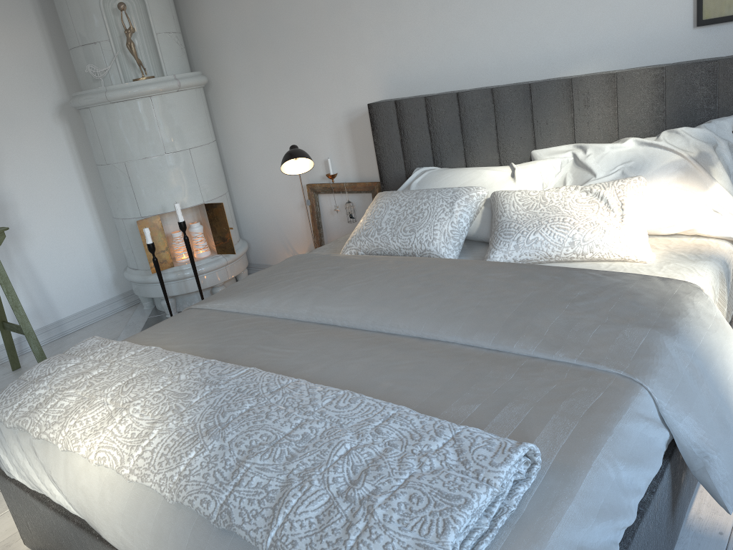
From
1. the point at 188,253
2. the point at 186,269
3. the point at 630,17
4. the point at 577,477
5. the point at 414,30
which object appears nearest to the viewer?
the point at 577,477

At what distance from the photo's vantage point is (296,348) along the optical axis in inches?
66.7

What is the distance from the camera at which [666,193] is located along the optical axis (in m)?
2.08

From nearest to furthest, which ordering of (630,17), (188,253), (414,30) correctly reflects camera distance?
(630,17) < (414,30) < (188,253)

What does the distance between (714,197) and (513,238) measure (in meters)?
0.66

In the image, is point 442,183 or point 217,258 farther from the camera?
point 217,258

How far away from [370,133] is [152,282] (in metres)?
1.53

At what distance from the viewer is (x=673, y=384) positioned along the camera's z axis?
1362 millimetres

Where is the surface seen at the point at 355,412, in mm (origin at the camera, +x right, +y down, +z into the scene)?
(-22, 247, 1252)

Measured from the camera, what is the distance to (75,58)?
345cm

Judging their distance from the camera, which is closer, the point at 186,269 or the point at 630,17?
the point at 630,17

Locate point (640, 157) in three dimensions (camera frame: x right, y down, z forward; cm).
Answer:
(95, -45, 221)

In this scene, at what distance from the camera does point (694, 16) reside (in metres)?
2.26

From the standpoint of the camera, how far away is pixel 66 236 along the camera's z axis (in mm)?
3860

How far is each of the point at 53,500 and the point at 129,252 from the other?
238cm

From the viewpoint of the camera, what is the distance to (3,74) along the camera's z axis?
352cm

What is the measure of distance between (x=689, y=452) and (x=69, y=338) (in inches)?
137

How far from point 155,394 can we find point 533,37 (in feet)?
6.87

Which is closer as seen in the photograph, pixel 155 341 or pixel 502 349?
pixel 502 349

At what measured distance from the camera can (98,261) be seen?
13.2ft

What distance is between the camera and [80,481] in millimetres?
1407

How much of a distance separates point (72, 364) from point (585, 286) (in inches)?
56.0

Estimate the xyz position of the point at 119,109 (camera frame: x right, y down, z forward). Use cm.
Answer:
(-132, -94, 339)
